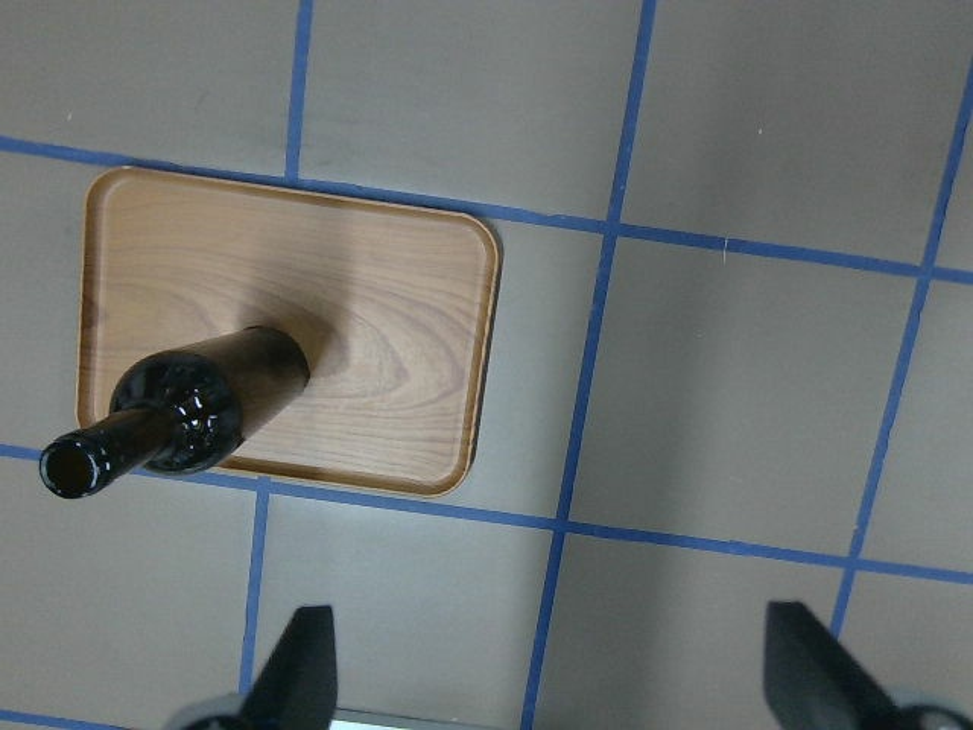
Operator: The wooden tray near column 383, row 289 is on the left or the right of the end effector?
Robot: The answer is left.
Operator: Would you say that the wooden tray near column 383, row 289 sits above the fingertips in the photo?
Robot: Yes.
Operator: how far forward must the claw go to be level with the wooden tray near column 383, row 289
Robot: That'd be 38.6 centimetres.
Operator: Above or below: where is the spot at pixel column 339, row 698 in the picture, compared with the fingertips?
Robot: In the picture, the spot at pixel column 339, row 698 is below the fingertips.
